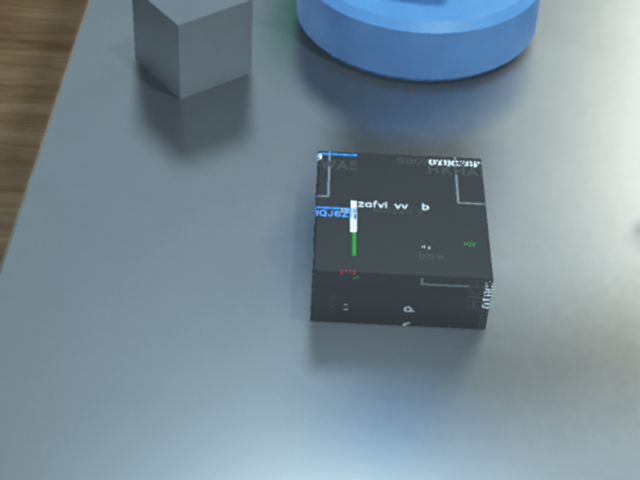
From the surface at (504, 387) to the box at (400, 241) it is 7.2cm.
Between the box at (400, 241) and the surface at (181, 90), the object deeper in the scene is the surface at (181, 90).
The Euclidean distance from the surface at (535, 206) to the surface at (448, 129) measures 6.7cm.
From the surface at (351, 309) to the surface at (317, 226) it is 3.7cm.
